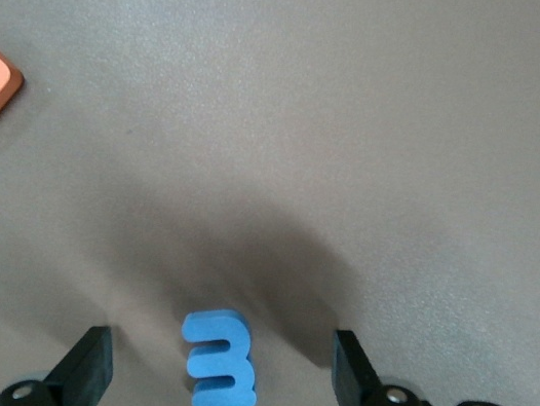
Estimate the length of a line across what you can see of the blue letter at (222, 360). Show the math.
Actual size ≈ 2.3 cm
Edges: (186, 365), (250, 357)
Size in pixels = √((250 − 186)² + (365 − 357)²) = 64 px
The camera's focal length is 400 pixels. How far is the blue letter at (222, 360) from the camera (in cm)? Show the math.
Depth = focal length × actual size ÷ size in pixels = 400 × 2.3 ÷ 64 = 14.4 cm
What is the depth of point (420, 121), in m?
0.144
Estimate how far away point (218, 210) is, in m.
0.147
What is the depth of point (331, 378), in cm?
15.4
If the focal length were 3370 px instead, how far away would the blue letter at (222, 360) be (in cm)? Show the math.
Depth = focal length × actual size ÷ size in pixels = 3370 × 2.3 ÷ 64 = 121.1 cm
